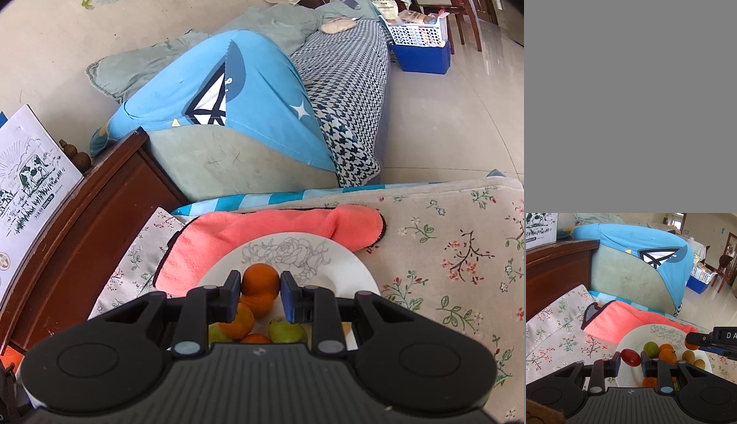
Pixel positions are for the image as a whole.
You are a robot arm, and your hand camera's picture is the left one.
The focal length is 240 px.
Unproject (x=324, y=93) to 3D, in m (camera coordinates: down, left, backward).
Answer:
(-0.246, -0.129, -0.413)

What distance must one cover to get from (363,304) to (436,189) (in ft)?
0.746

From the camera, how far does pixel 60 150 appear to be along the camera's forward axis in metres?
0.323

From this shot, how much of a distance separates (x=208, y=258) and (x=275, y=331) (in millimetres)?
142

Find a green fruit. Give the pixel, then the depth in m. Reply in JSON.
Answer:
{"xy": [286, 330], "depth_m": 0.174}

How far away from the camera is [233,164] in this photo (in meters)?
0.369

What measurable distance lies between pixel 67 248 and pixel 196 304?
1.198 ft

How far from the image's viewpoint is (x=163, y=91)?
30.1 cm

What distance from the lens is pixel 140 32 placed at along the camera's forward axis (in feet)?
2.242

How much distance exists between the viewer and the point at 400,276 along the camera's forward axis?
0.188m

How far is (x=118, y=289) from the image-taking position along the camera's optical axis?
34.8 centimetres

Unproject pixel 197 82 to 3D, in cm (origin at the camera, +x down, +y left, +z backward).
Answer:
(-17.5, 7.7, -26.8)

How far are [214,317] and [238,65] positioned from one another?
0.833 ft

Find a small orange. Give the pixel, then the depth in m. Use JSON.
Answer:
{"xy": [261, 282], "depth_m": 0.132}

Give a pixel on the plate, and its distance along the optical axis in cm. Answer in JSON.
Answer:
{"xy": [354, 270], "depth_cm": 19.5}

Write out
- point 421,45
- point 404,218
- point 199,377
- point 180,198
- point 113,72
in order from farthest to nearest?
1. point 421,45
2. point 113,72
3. point 180,198
4. point 404,218
5. point 199,377

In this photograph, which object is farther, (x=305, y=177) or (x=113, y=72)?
(x=113, y=72)

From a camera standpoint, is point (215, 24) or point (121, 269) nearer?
point (121, 269)

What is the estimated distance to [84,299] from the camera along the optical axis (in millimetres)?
323

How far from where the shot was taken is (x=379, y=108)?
0.664 meters
